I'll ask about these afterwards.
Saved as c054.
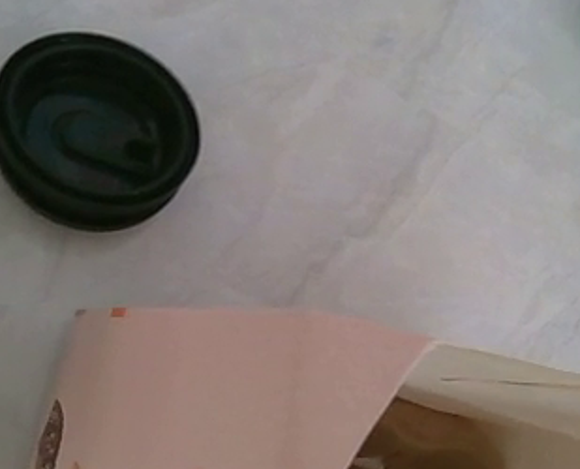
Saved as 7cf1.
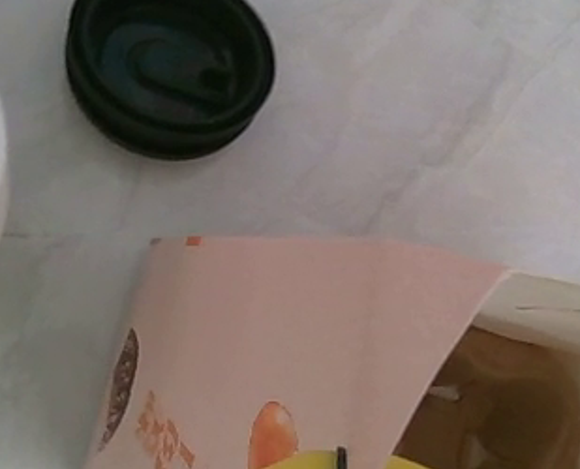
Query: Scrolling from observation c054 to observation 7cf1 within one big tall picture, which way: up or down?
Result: Down
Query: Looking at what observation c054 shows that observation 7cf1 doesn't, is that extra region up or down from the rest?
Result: Up
